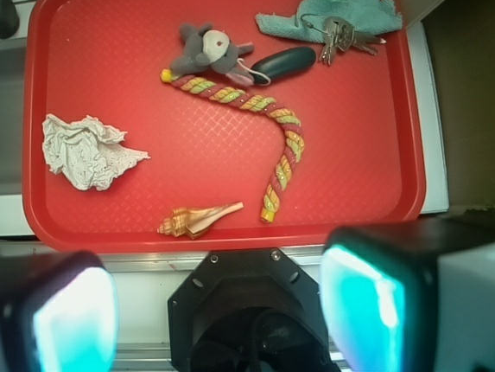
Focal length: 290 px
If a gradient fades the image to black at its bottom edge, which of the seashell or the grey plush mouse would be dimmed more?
the seashell
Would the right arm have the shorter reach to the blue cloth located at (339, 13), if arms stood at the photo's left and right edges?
yes
